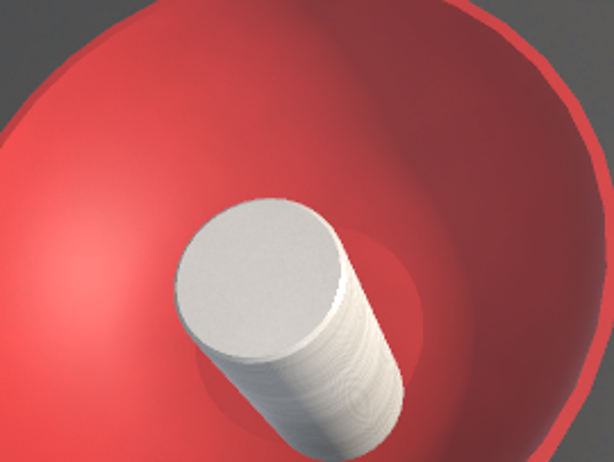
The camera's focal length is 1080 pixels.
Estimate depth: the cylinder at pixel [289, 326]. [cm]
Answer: 21.9 cm
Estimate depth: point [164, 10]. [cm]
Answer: 30.1 cm
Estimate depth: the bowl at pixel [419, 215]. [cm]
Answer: 31.7 cm
